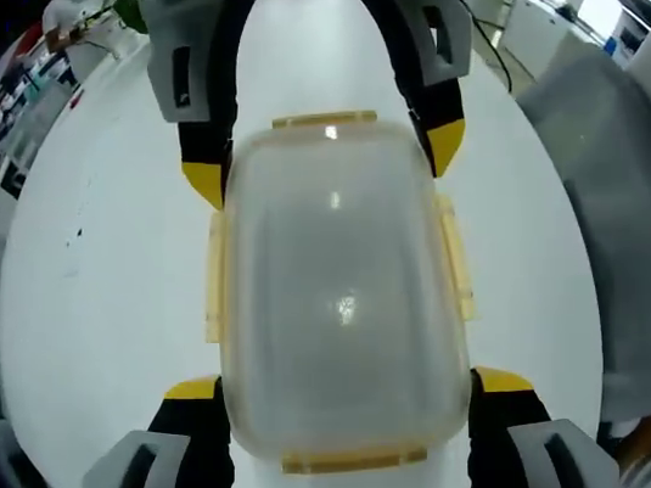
range to the spot at x=549, y=287 = 0.163 m
closest to lens, the spot at x=469, y=216 or the spot at x=512, y=347 = the spot at x=512, y=347
the spot at x=142, y=381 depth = 0.157 m
camera range to the spot at x=545, y=285 = 0.164 m
